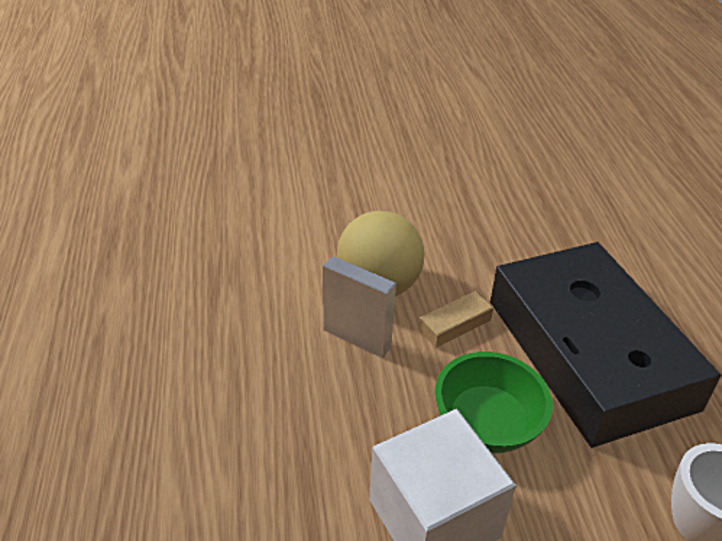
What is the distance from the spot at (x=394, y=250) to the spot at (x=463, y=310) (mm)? 70 mm.
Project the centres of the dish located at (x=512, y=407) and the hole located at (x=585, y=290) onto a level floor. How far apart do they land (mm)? 113 mm.
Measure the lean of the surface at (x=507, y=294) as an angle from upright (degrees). 1°.
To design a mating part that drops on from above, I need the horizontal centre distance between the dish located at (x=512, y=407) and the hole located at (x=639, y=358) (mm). 99 mm.
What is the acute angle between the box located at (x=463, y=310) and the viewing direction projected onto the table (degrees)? 56°.
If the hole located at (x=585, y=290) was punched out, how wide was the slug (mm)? 21 mm.
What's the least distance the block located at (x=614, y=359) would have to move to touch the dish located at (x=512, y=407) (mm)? 15 mm.
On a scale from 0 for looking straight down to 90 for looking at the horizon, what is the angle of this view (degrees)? 47°.
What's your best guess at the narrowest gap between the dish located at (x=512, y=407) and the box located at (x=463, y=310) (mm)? 32 mm.
